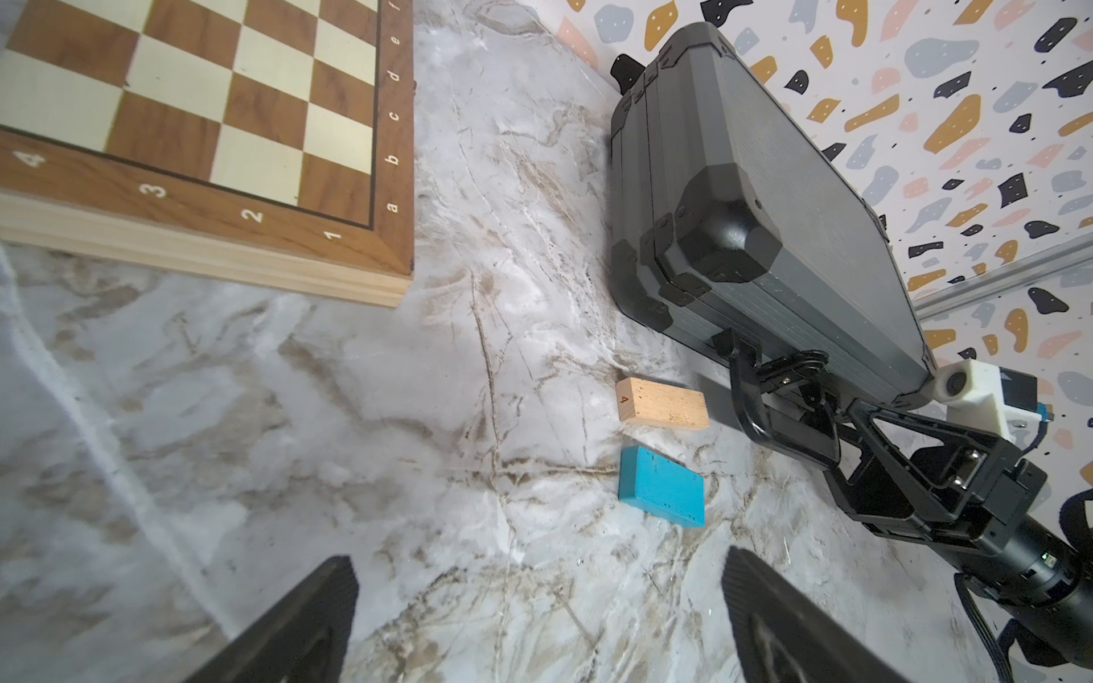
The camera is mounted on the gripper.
1. Give me the width of the small wooden block @ (x=654, y=404), please. Measure in centimeters. Leave out the unit.
2.7
2. Give me the width of the blue block @ (x=662, y=487), please. Measure in centimeters. Leave out the unit.
3.3
3. What's the z-distance of the small wooden block @ (x=654, y=404) from the camera in centimeters? Leave out the unit.
24.8
4. If you stretched a string from the small wooden block @ (x=654, y=404) straight to the blue block @ (x=662, y=487), how long would it be in centimeters? Leave out the unit.
4.8
5. Which is the closer of the two, the wooden checkered chessboard box or the blue block @ (x=662, y=487)?
wooden checkered chessboard box
